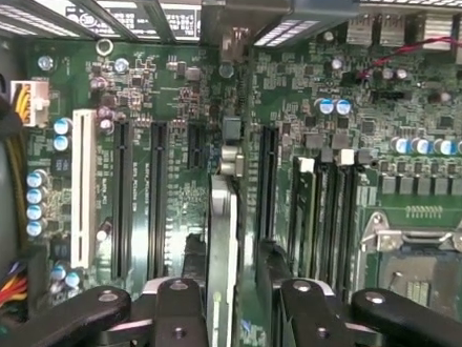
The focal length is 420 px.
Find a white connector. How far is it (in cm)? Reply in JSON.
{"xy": [84, 130], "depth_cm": 22.1}
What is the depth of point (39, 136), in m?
0.231
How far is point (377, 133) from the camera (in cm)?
23.8
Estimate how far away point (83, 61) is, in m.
0.229
